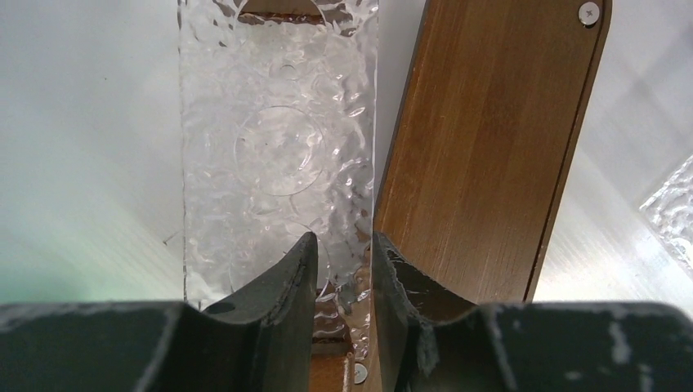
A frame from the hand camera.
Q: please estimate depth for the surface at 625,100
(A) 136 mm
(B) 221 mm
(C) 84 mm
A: B
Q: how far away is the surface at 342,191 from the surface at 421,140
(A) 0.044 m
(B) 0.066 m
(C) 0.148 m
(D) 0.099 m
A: B
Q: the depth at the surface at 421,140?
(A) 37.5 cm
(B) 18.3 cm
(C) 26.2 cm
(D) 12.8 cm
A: B
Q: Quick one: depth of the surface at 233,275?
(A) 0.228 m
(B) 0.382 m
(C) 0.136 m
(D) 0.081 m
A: C
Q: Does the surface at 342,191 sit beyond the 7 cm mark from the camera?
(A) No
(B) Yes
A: B
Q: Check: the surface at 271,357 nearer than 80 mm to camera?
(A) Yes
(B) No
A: A
